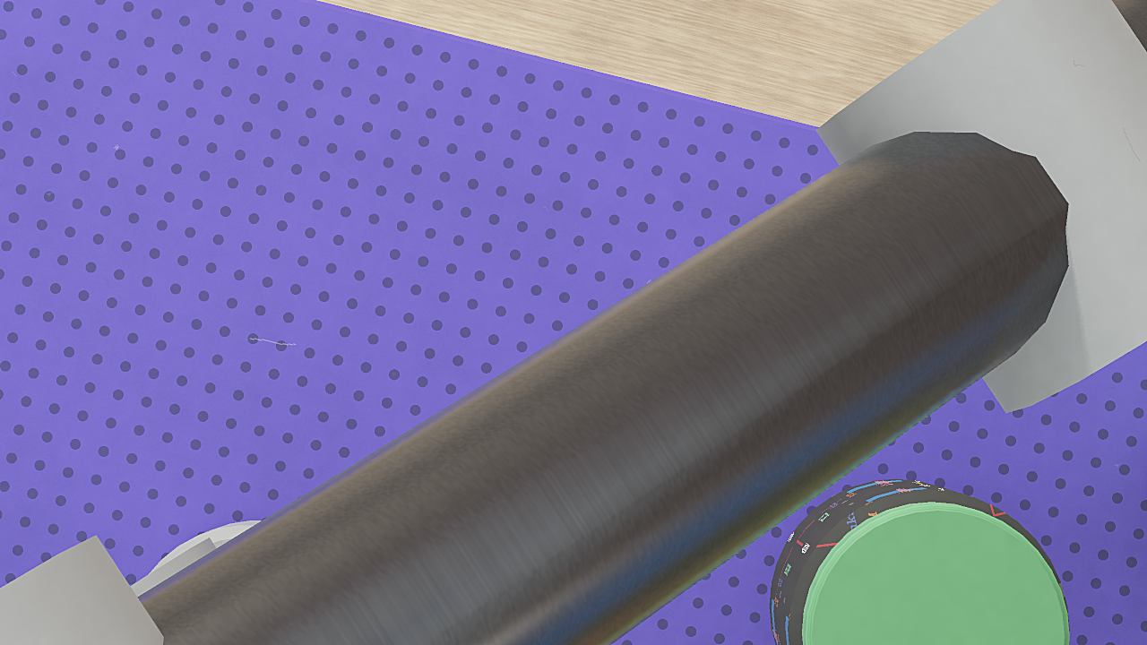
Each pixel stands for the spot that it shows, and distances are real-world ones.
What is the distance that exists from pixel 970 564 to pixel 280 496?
0.252 m

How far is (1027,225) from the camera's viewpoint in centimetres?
47.0

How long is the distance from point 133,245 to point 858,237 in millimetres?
466

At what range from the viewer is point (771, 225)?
18.08 inches

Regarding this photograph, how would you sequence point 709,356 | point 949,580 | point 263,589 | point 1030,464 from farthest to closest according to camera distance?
point 1030,464 > point 949,580 > point 709,356 > point 263,589

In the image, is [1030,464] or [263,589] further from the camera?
[1030,464]

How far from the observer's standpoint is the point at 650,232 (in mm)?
870

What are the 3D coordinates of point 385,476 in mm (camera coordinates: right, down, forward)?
(-31, 25, 404)

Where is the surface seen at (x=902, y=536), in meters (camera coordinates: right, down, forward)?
(0.102, 0.066, 0.759)

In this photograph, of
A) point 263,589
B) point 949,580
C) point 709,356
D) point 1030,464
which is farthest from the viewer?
point 1030,464

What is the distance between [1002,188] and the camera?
0.471m

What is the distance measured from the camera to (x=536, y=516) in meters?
0.402

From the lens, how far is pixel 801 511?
2.846 ft

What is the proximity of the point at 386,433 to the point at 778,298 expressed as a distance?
44.2 centimetres

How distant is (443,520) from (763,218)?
0.346 ft

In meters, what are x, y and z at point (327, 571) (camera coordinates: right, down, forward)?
(-0.039, 0.039, 0.386)

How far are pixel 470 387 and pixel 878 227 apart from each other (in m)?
0.424

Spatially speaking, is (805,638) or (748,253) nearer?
(748,253)

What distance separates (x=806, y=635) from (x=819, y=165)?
18.9cm

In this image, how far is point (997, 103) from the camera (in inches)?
18.79

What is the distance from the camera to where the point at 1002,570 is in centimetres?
75.9

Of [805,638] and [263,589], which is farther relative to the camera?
[805,638]

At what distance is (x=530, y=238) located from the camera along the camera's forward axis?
0.870 meters
